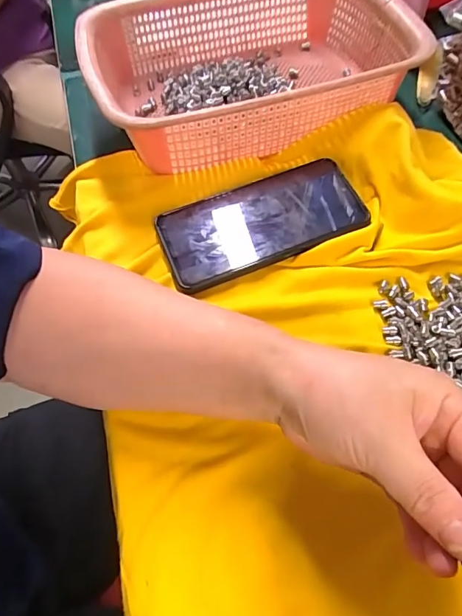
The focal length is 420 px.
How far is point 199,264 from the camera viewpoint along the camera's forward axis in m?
0.33

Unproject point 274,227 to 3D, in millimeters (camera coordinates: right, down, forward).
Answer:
(35, -63, 336)

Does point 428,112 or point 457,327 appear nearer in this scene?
point 457,327

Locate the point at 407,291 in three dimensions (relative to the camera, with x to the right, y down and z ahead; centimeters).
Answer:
(13.2, -1.2, 31.0)

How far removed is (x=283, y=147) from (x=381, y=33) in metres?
0.16

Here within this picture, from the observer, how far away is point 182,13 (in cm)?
44.7

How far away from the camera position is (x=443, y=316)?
0.970 ft

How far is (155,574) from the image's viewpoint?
22.3cm

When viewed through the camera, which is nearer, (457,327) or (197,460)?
(197,460)

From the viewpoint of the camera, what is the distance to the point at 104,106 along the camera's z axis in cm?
33.1

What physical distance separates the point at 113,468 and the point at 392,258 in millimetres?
248

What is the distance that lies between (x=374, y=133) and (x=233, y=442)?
273 mm

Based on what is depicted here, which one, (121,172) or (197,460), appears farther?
(121,172)

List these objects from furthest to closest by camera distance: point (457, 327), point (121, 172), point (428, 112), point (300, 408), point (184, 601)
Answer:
1. point (428, 112)
2. point (121, 172)
3. point (457, 327)
4. point (184, 601)
5. point (300, 408)

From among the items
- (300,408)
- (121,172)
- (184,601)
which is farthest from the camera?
(121,172)

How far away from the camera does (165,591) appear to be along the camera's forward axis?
219mm

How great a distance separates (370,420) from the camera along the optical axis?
0.576ft

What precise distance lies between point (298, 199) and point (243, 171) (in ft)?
0.19

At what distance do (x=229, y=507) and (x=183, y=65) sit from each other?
47.2 centimetres

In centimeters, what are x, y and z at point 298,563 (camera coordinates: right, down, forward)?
(3.6, 13.6, 21.9)

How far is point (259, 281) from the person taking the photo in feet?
1.08

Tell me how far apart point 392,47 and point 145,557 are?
18.61 inches

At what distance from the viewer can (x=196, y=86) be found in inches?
17.13
